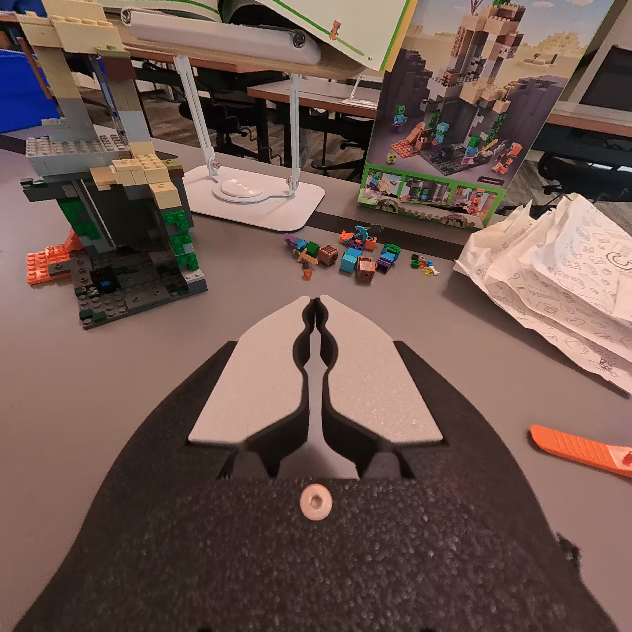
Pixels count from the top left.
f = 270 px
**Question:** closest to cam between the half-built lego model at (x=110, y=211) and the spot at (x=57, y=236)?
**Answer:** The half-built lego model at (x=110, y=211).

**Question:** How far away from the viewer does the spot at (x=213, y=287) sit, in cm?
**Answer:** 25.5cm.

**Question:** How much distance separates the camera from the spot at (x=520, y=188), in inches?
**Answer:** 107.1in.

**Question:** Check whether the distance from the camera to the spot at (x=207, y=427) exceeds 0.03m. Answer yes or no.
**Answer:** Yes.

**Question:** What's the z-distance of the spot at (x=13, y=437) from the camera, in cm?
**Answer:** 15.2cm.

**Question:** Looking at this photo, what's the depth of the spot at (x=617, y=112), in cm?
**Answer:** 131.5cm.

